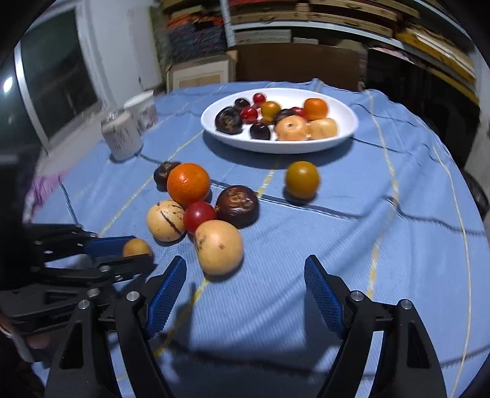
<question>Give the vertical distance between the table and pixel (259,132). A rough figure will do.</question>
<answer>3 centimeters</answer>
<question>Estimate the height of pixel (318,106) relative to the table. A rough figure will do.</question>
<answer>4 centimeters</answer>
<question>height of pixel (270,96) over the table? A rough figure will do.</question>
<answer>2 centimeters</answer>
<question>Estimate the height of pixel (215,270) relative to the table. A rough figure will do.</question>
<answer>2 centimeters</answer>
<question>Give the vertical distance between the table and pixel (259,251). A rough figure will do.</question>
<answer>0 centimeters</answer>
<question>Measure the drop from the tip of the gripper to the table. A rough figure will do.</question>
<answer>2 centimeters</answer>
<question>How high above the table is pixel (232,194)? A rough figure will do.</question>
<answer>2 centimeters</answer>
